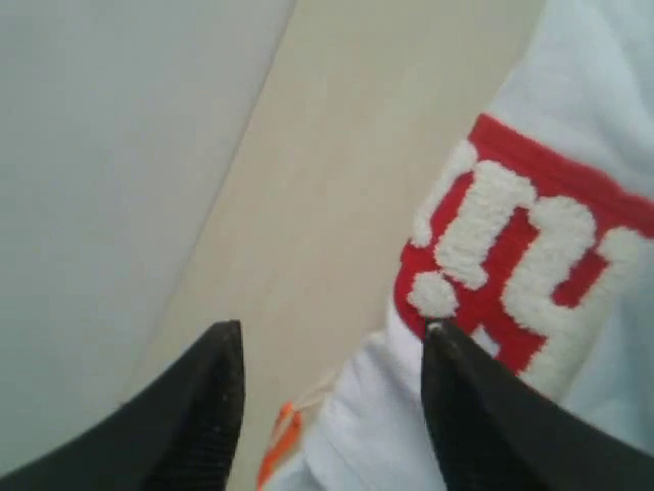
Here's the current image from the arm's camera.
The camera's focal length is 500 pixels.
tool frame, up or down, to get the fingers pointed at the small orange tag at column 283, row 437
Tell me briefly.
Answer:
Go down.
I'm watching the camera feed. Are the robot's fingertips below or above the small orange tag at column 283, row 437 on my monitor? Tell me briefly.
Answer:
The robot's fingertips appear above the small orange tag at column 283, row 437 in the picture.
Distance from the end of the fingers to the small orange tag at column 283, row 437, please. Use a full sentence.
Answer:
The straight-line distance between the gripper tips and the small orange tag at column 283, row 437 is 234 millimeters.
